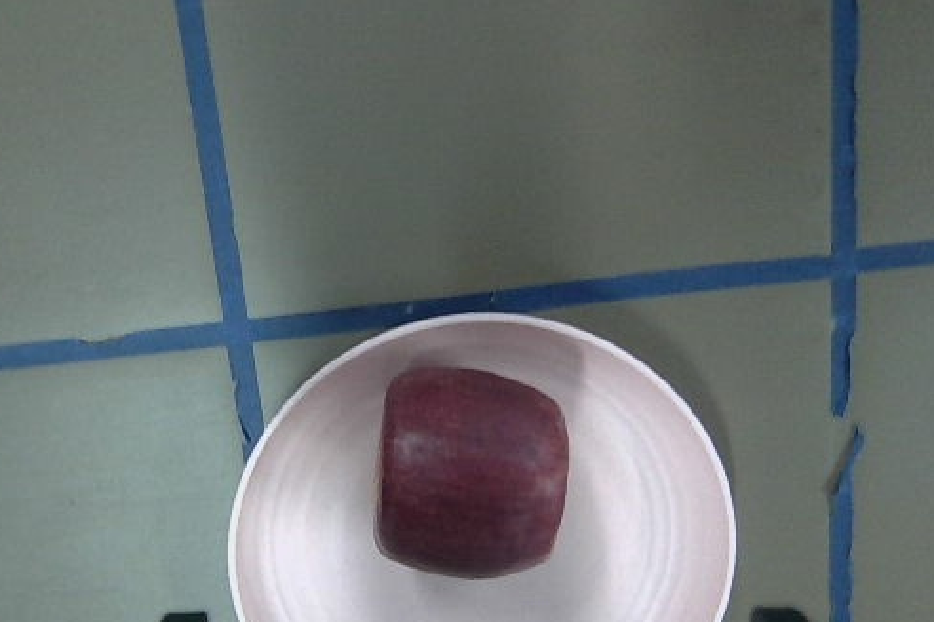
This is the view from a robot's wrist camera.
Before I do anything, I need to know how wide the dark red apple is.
Approximately 61mm

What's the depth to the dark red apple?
Approximately 289mm

